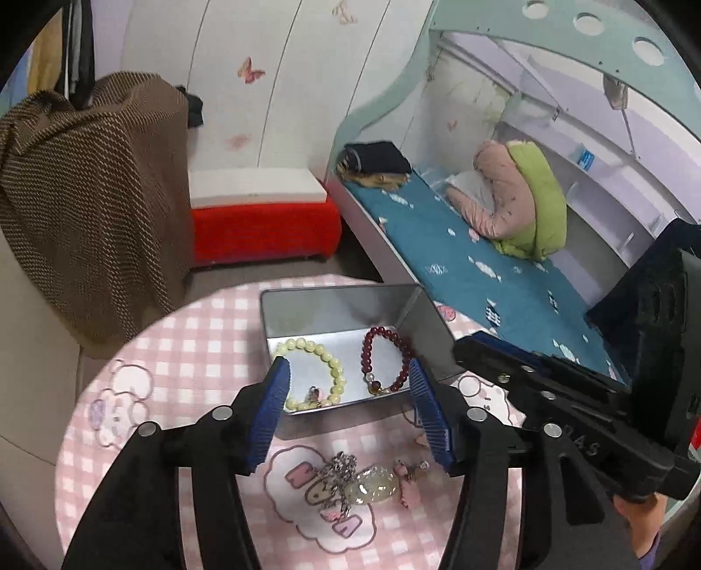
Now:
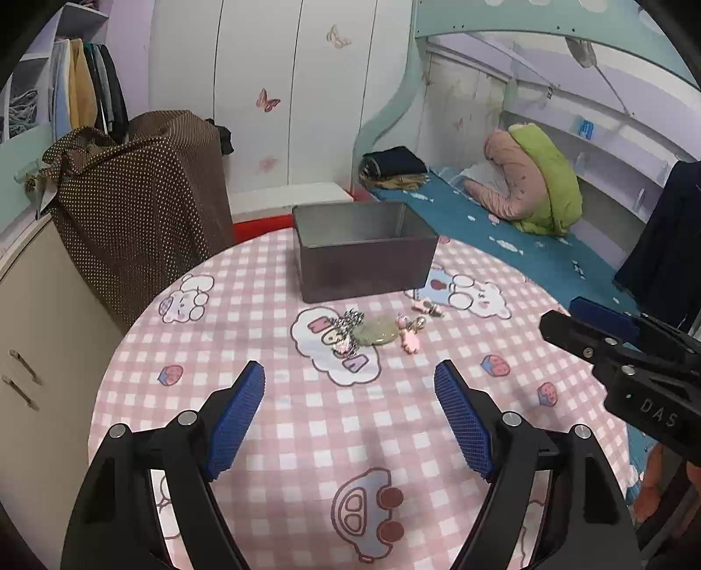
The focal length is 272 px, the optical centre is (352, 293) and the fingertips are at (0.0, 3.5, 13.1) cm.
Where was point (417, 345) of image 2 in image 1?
[417, 499]
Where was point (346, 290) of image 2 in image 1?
[332, 419]
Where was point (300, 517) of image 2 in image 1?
out of view
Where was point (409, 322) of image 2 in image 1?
[410, 469]
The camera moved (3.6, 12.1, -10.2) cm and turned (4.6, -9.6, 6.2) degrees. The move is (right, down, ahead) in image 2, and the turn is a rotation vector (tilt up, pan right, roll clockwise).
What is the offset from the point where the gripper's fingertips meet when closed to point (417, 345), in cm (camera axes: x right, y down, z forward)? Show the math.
In image 1: (417, 499)
Lens distortion: too large to triangulate
Estimated depth ≈ 24.4 cm
Right of the camera ≈ 6.0 cm
Down from the camera ≈ 4.8 cm
Offset = (right, down, depth) - fingertips = (6.0, 4.8, 24.4) - (0.0, 3.5, 13.1) = (6.0, 1.3, 11.3) cm
Is that point where the fingertips would close? no
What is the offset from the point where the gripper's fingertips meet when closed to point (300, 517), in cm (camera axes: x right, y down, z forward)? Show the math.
In image 1: out of view, so can't triangulate
Estimated depth ≈ 13.0 cm
Right of the camera ≈ -3.4 cm
Down from the camera ≈ 14.6 cm
Offset = (right, down, depth) - fingertips = (-3.4, 14.6, 13.0) - (0.0, 3.5, 13.1) = (-3.4, 11.1, -0.1) cm
Is that point where the fingertips would close? no
